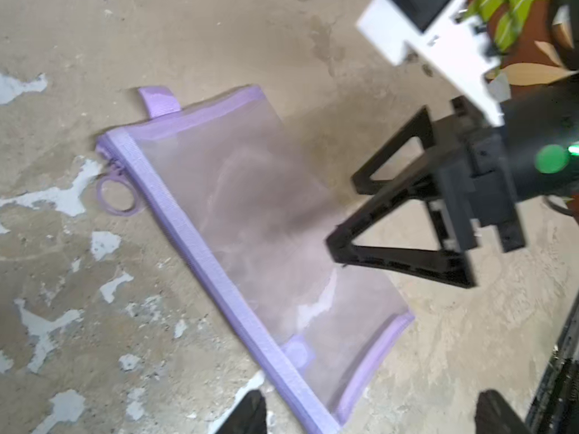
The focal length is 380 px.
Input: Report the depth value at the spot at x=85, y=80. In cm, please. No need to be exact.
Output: About 26 centimeters from the camera.
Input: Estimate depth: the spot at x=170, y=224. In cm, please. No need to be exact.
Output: Depth: 25 centimeters.
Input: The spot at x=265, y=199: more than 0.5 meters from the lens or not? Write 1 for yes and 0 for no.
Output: 0
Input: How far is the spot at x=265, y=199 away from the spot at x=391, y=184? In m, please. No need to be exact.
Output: The distance is about 0.12 meters.
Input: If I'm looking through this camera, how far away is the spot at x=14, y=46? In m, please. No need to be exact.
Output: About 0.25 meters from the camera.
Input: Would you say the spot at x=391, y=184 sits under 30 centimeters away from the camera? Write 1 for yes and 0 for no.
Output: 1
